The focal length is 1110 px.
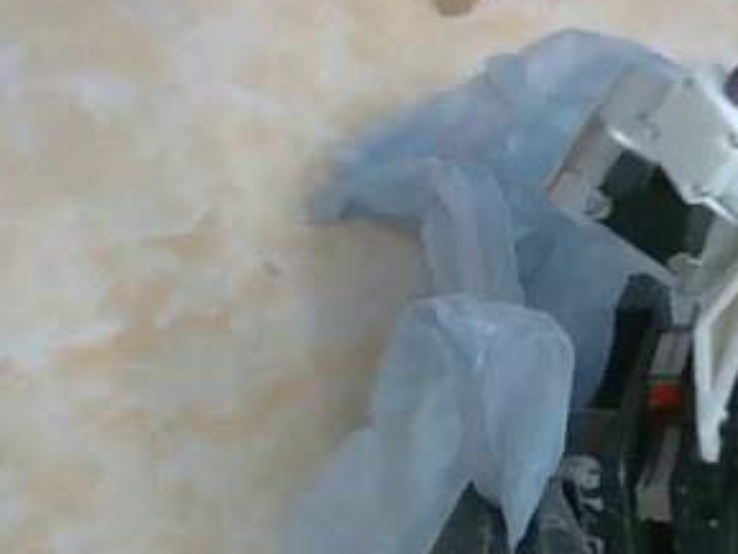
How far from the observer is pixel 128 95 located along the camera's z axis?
374mm

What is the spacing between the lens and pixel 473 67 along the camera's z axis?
43.0 centimetres

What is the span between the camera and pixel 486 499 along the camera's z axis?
13.3 cm

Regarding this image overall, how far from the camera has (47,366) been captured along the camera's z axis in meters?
0.33

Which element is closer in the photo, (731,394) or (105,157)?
(731,394)

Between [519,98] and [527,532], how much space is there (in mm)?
254

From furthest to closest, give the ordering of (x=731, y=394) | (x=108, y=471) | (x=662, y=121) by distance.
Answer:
(x=108, y=471)
(x=731, y=394)
(x=662, y=121)

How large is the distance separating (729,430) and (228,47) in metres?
0.23

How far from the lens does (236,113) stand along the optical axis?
1.263ft

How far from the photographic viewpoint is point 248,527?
332 millimetres

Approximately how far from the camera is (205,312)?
0.35 m

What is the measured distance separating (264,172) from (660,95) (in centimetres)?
19.3

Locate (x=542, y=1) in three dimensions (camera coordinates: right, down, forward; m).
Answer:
(0.072, -0.112, 0.457)

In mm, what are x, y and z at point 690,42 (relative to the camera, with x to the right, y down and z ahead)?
(142, -103, 480)

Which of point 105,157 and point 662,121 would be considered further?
point 105,157

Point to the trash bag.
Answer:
(450, 396)

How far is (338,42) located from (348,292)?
0.319 ft

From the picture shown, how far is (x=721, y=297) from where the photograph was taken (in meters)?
0.21
